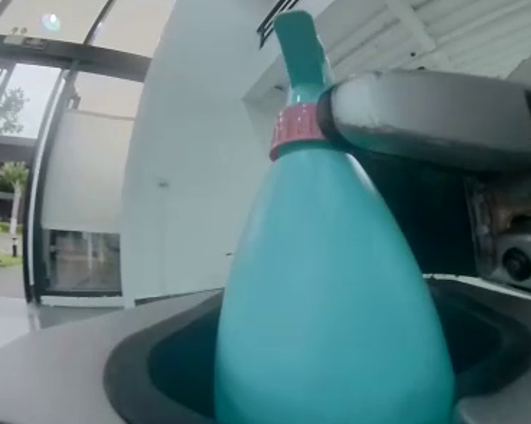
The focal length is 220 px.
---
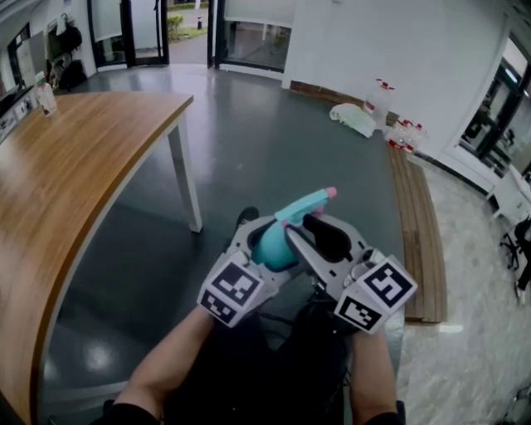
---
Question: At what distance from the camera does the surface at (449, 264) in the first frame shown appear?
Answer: 3.2 in

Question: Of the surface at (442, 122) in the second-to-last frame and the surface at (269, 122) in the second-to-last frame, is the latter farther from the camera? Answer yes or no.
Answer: yes

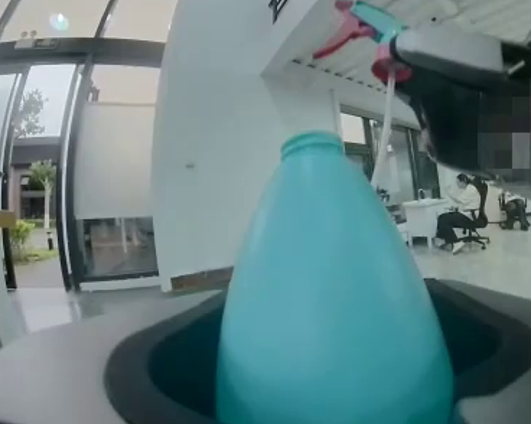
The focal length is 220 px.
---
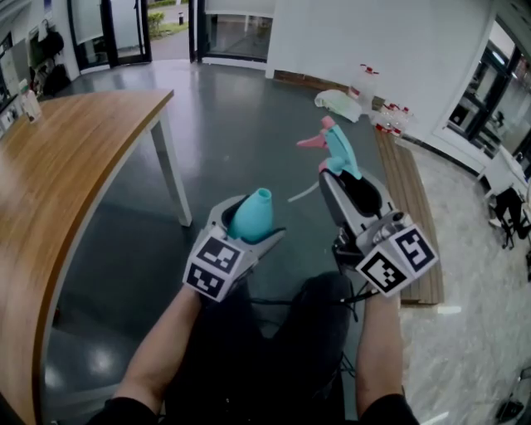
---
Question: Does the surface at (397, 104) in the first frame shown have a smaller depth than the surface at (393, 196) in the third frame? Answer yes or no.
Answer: yes

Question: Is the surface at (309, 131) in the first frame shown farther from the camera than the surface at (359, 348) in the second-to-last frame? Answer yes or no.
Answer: yes

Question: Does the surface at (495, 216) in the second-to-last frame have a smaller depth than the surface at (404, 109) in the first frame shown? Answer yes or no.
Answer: no

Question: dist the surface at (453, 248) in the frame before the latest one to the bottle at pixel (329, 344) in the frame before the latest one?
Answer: 135.7 in

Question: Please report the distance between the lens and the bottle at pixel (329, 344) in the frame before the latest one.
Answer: 2.1 in

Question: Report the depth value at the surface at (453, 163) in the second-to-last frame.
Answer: 4.5 in

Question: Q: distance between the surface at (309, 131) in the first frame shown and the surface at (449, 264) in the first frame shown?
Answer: 3.7 in

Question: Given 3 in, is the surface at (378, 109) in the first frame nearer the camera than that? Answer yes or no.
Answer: yes

